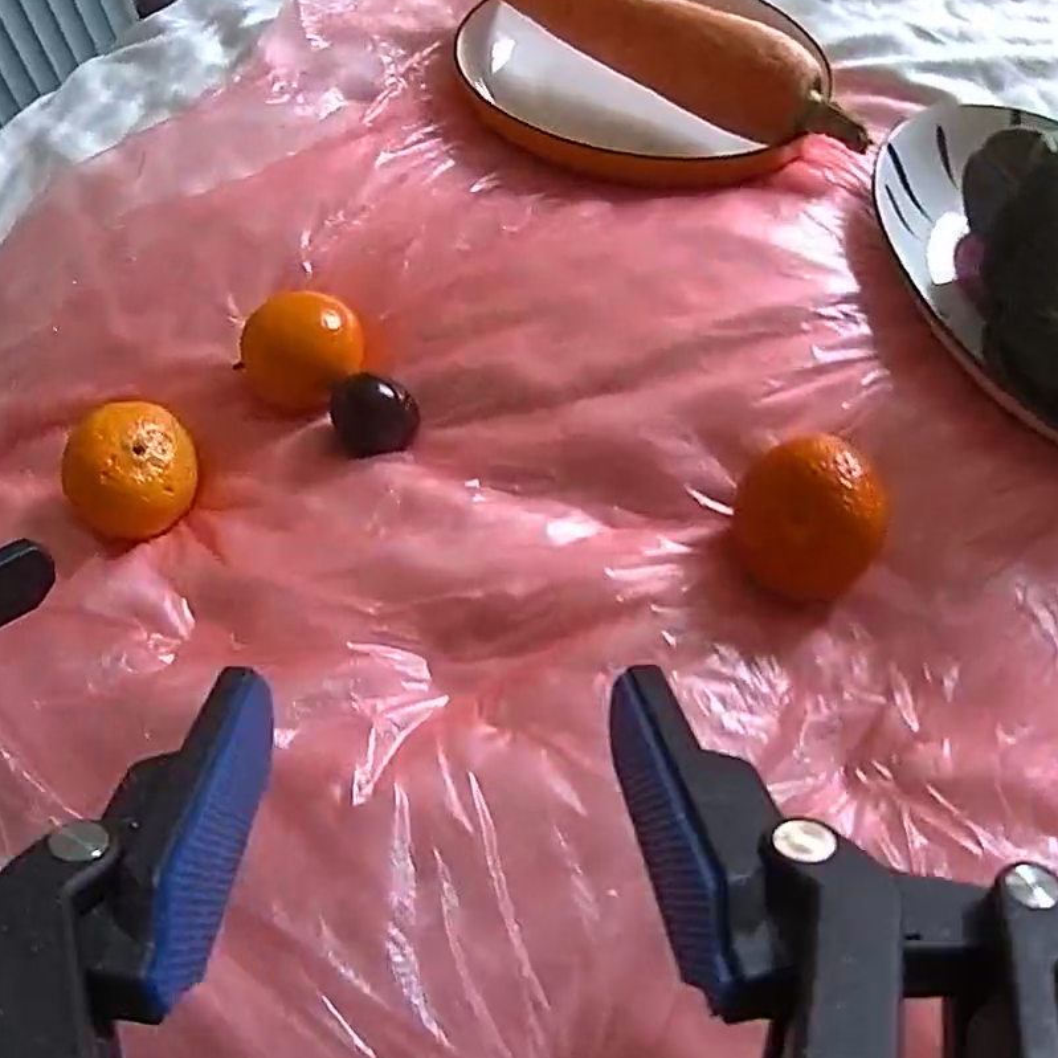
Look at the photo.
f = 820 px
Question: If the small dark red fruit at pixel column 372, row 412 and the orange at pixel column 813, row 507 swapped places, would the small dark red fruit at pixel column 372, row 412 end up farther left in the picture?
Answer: No.

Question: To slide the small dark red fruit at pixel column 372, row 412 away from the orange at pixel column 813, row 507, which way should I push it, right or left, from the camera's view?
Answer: Left.

